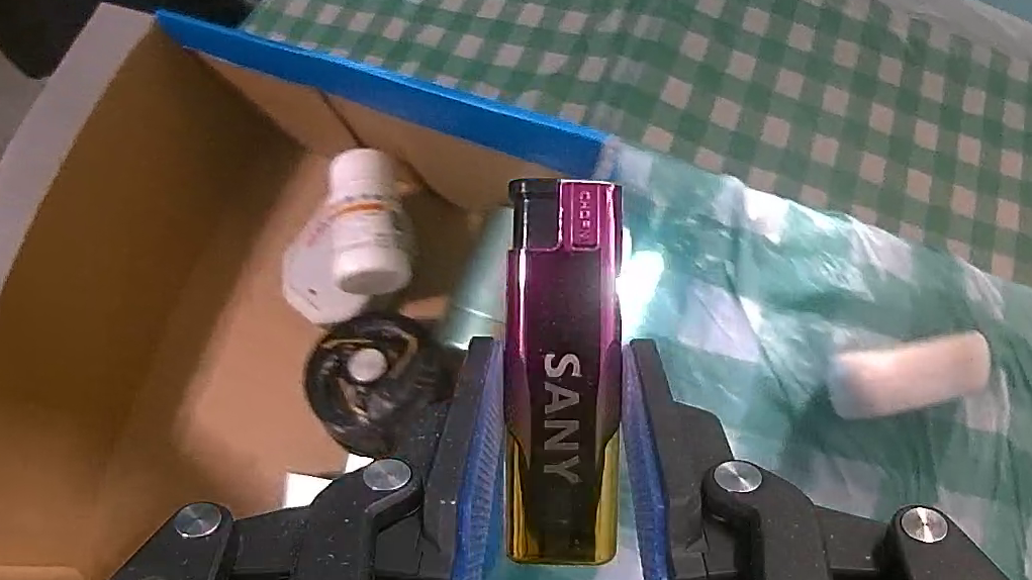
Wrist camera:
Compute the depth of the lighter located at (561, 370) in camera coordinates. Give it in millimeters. 105 mm.
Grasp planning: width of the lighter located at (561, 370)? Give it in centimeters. 2.1 cm.
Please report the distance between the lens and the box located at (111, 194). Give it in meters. 0.239 m.
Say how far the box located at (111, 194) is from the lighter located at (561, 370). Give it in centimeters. 25.3 cm.
